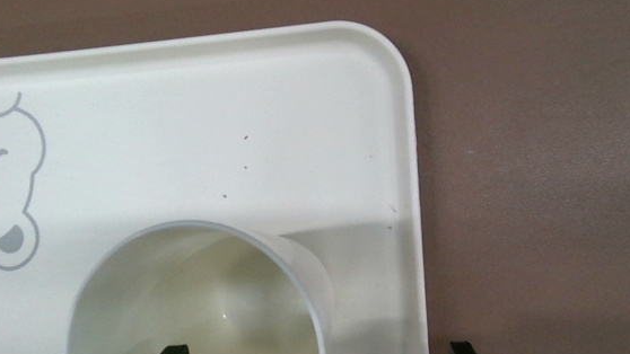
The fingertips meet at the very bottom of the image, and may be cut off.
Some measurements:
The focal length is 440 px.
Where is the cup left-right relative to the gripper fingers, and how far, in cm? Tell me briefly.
About 3.8 centimetres left.
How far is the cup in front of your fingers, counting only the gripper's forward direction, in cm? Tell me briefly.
Around 3.6 centimetres forward.
